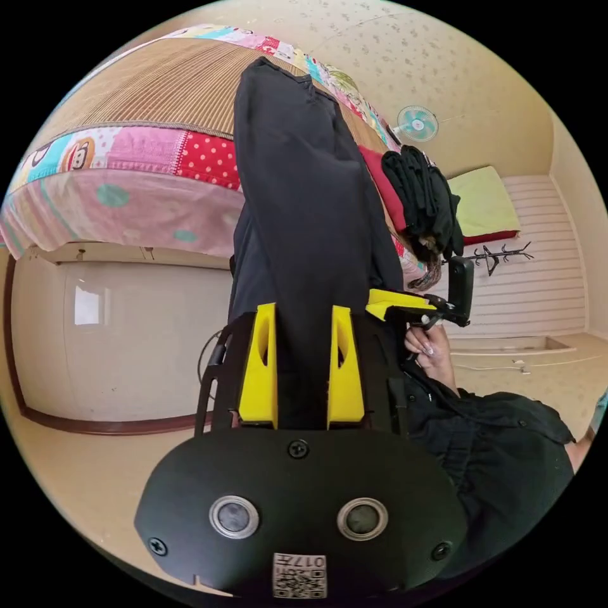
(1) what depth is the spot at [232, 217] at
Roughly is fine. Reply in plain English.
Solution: Roughly 38 cm.
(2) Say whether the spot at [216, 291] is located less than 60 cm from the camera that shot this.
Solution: no
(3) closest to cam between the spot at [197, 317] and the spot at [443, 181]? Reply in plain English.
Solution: The spot at [443, 181].
